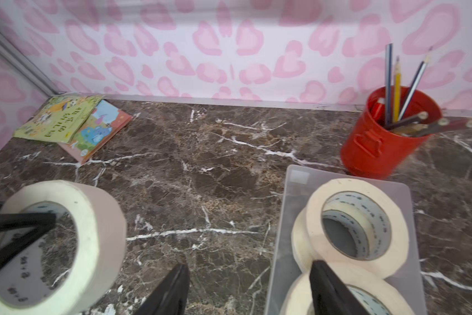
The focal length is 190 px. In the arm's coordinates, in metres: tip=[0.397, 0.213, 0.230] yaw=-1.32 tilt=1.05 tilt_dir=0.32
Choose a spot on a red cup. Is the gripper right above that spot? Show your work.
Red cup: pixel (374, 151)
Spot straight below the gripper: (263, 292)
Offset right in the image ~ 0.176 m
Offset up in the image ~ 0.163 m
Image right, in the arm's axes = (cos(yaw), sin(yaw)) = (cos(-1.32), sin(-1.32)) = (0.248, -0.969)
Image up, in the arm's axes = (-sin(yaw), cos(yaw)) = (0.969, 0.248)
Move = offset right * image right + offset up * image up = 0.176 * (0.248, -0.969) + 0.163 * (0.969, 0.248) = (0.202, -0.130) m
New position = tip + move = (0.397, 0.213) + (0.202, -0.130) = (0.599, 0.083) m
Distance to move = sqrt(0.202**2 + (-0.130)**2) = 0.240 m
Lined up (within 0.02 m)? 0.240 >= 0.02, so no
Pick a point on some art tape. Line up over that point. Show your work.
Art tape: pixel (379, 297)
Spot straight below the gripper: (263, 292)
Offset right in the image ~ 0.108 m
Offset up in the image ~ -0.008 m
Image right, in the arm's axes = (cos(yaw), sin(yaw)) = (cos(-1.32), sin(-1.32)) = (0.248, -0.969)
Image up, in the arm's axes = (-sin(yaw), cos(yaw)) = (0.969, 0.248)
Move = offset right * image right + offset up * image up = 0.108 * (0.248, -0.969) + (-0.008) * (0.969, 0.248) = (0.019, -0.107) m
New position = tip + move = (0.397, 0.213) + (0.019, -0.107) = (0.416, 0.106) m
Distance to move = sqrt(0.019**2 + (-0.107)**2) = 0.109 m
Lined up before the move (within 0.02 m)? 0.109 >= 0.02, so no
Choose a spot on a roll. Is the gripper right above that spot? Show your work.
Roll: pixel (348, 201)
Spot straight below the gripper: (263, 292)
Offset right in the image ~ 0.132 m
Offset up in the image ~ 0.104 m
Image right, in the arm's axes = (cos(yaw), sin(yaw)) = (cos(-1.32), sin(-1.32)) = (0.248, -0.969)
Image up, in the arm's axes = (-sin(yaw), cos(yaw)) = (0.969, 0.248)
Move = offset right * image right + offset up * image up = 0.132 * (0.248, -0.969) + 0.104 * (0.969, 0.248) = (0.134, -0.102) m
New position = tip + move = (0.397, 0.213) + (0.134, -0.102) = (0.531, 0.111) m
Distance to move = sqrt(0.134**2 + (-0.102)**2) = 0.168 m
Lined up (within 0.02 m)? 0.168 >= 0.02, so no
